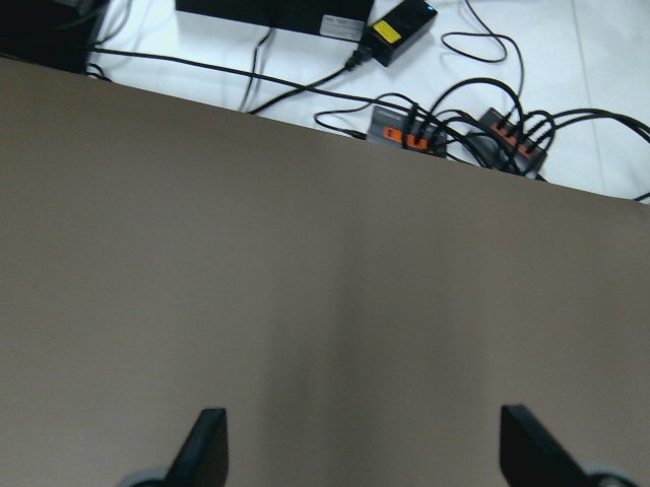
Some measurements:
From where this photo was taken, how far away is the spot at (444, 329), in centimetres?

47.3

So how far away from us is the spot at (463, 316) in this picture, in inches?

19.0

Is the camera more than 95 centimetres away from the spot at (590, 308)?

nope

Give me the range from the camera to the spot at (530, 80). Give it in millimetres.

711

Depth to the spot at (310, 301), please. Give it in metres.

0.453

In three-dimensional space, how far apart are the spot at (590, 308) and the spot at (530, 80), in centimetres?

37.6

